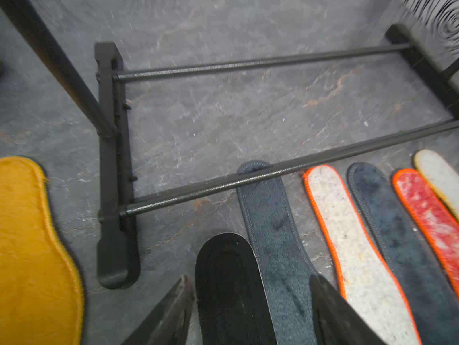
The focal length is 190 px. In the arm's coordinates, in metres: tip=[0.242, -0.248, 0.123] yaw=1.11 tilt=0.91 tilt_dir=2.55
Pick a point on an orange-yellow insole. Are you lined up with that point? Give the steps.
Orange-yellow insole: pixel (29, 284)
Going straight down, the gripper lands at: (232, 275)
Offset right in the picture ~ -0.185 m
Offset up in the picture ~ -0.005 m
Picture right, in the arm's axes = (cos(yaw), sin(yaw)) = (cos(1.11), sin(1.11)) = (0.445, 0.896)
Picture up, in the arm's axes = (-sin(yaw), cos(yaw)) = (-0.896, 0.445)
Move = offset right * picture right + offset up * picture up = -0.185 * (0.445, 0.896) + (-0.005) * (-0.896, 0.445) = (-0.078, -0.168) m
Goal = tip + move = (0.242, -0.248) + (-0.078, -0.168) = (0.164, -0.416) m
Distance to move = sqrt((-0.078)**2 + (-0.168)**2) = 0.185 m
Lined up (within 0.02 m)? 0.185 >= 0.02, so no
